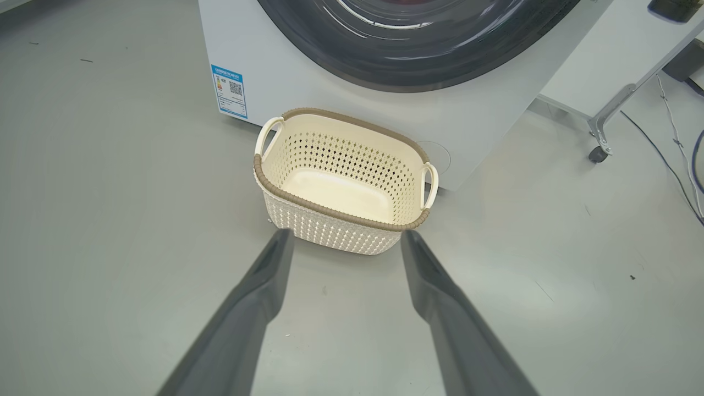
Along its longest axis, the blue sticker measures 103 mm.
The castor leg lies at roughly 956 mm from the camera.
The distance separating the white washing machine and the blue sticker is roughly 509 mm.
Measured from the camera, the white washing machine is 479 mm away.
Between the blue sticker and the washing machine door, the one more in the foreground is the washing machine door.
